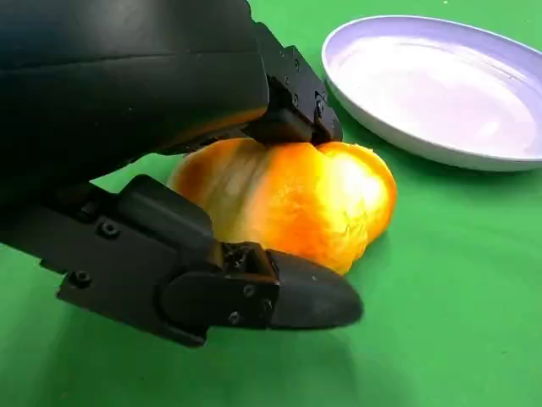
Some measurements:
Q1. which is nearer, pixel [464, 80] or pixel [443, 292]
A1. pixel [443, 292]

Q2. the depth at pixel [307, 72]? I need it in m.
A2. 0.126

Q3. Compare pixel [227, 288] with pixel [323, 172]: which one is closer to the camera?
A3. pixel [227, 288]

